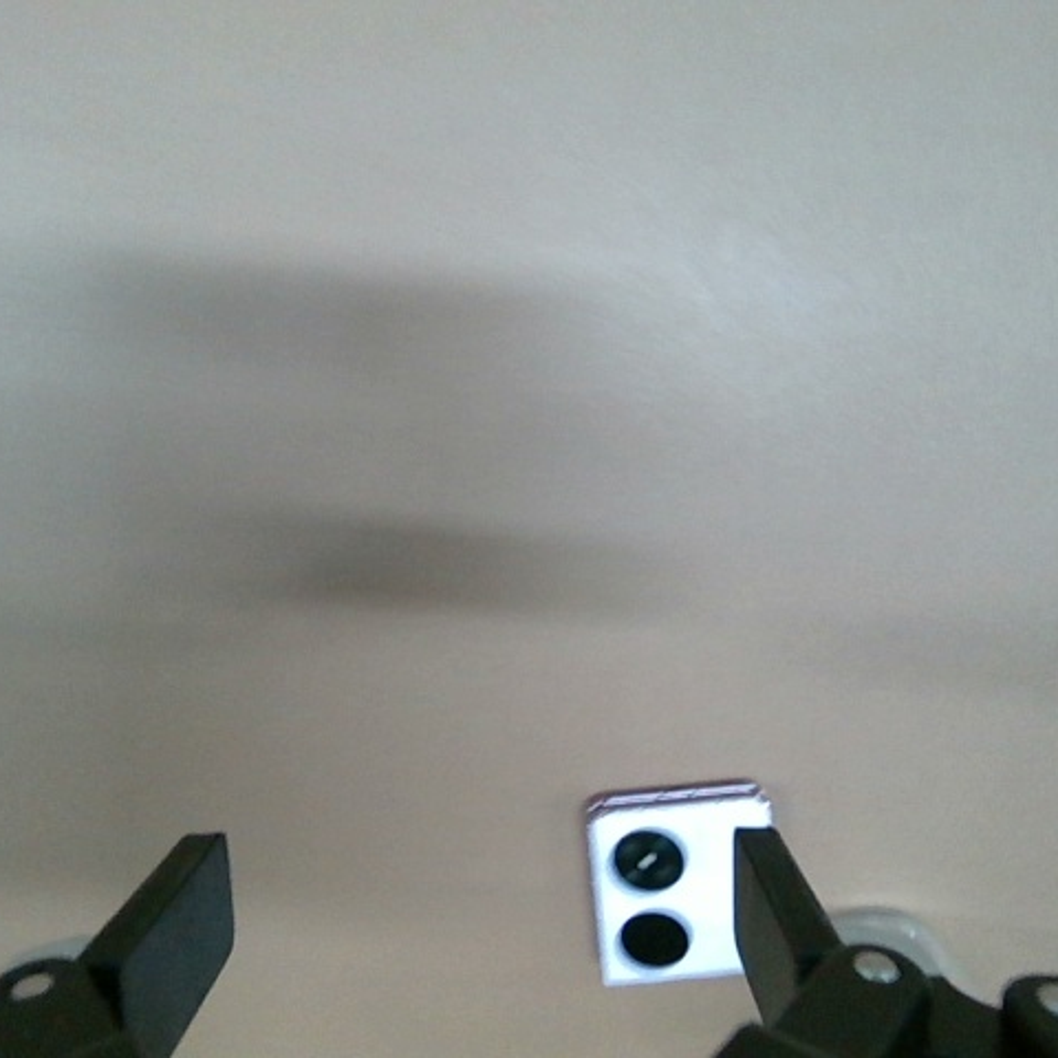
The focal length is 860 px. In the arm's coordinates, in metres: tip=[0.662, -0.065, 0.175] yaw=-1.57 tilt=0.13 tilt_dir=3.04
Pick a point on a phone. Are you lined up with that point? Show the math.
Phone: pixel (704, 891)
Going straight down, the gripper lands at: (512, 572)
Gap right in the picture ≈ 0.079 m
Gap up in the picture ≈ -0.137 m
Picture right, in the arm's axes = (cos(yaw), sin(yaw)) = (cos(-1.57), sin(-1.57)) = (0.001, -1.000)
Picture up, in the arm's axes = (-sin(yaw), cos(yaw)) = (1.000, 0.001)
Move = gap right × picture right + gap up × picture up = 0.079 × (0.001, -1.000) + (-0.137) × (1.000, 0.001) = (-0.137, -0.079) m
Goal = tip + move = (0.662, -0.065) + (-0.137, -0.079) = (0.525, -0.144) m
Length of the move = √((-0.137)² + (-0.079)²) = 0.158 m
Lined up (within 0.02 m)? 0.158 ≥ 0.02, so no
